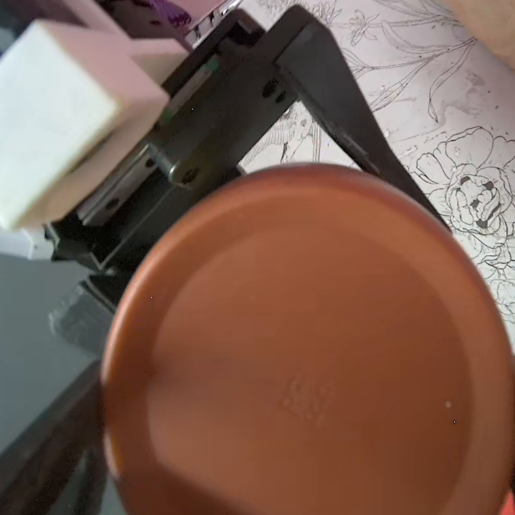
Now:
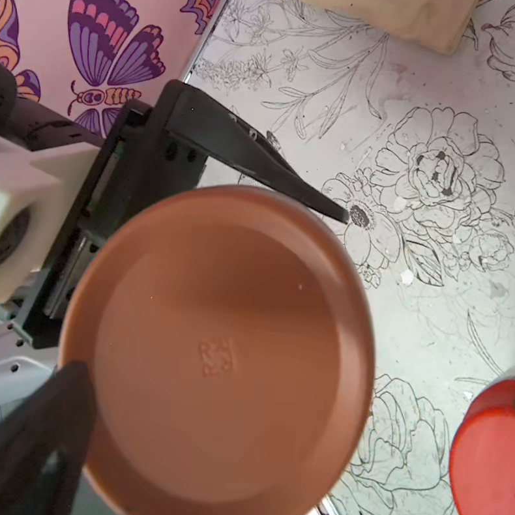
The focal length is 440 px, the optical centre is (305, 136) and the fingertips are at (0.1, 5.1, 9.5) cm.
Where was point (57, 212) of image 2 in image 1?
[143, 127]
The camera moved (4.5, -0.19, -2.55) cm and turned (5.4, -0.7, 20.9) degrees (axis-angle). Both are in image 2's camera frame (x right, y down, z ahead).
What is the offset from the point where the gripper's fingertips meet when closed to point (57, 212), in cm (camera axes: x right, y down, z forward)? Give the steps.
Same point in image 1: (143, 127)
Lens distortion: small
Corrected for the turn = (143, 127) rotated by (-5.4, 0.7, -20.9) degrees = (163, 225)
Disparity in x = 163 - 57 = 106 px
Pixels from centre = 163 - 305 = -142 px
Depth = (focal length × move right - pixels from centre × move ahead) / disparity = (440 × 4.5 - (-142) × (-2.55)) / 106 = (1980 - 362.1) / 106 = 1617.9 / 106 = 15.3 cm
Right of the camera ≈ -8.6 cm
Down from the camera ≈ 2.4 cm
From the fingertips = (right, down, depth) - fingertips = (-8.6, 2.4, 15.3) - (0.1, 5.1, 9.5) = (-8.7, -2.7, 5.8) cm
Would closing now pinch that exact spot? no
